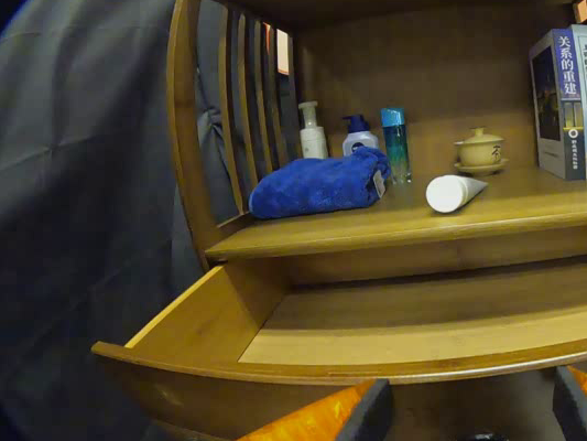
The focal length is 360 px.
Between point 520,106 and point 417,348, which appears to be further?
point 520,106

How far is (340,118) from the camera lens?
2.186 ft

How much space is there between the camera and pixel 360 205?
44.3 cm

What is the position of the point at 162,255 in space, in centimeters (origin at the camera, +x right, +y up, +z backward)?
(-41.8, -10.7, -105.5)

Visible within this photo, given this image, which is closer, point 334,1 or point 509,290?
point 509,290

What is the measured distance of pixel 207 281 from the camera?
37.8 centimetres

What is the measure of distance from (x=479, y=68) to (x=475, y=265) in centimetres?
41.2

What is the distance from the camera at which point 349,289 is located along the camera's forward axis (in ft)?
1.609

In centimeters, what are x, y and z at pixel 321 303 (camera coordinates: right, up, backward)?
(3.2, -12.4, -47.0)

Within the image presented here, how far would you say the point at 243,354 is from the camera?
395mm

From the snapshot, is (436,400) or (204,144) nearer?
(436,400)

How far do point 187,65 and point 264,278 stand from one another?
324 millimetres

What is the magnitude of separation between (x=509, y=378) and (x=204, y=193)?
380mm

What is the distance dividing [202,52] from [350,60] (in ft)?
2.848

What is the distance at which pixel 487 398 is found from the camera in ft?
0.407

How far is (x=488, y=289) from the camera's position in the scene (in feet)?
1.236

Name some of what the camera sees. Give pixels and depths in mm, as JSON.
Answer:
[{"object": "countertop", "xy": [523, 212], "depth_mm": 283}, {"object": "white tube", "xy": [453, 192], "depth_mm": 320}, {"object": "blue towel", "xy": [318, 183], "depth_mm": 461}]

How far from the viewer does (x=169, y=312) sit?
313mm
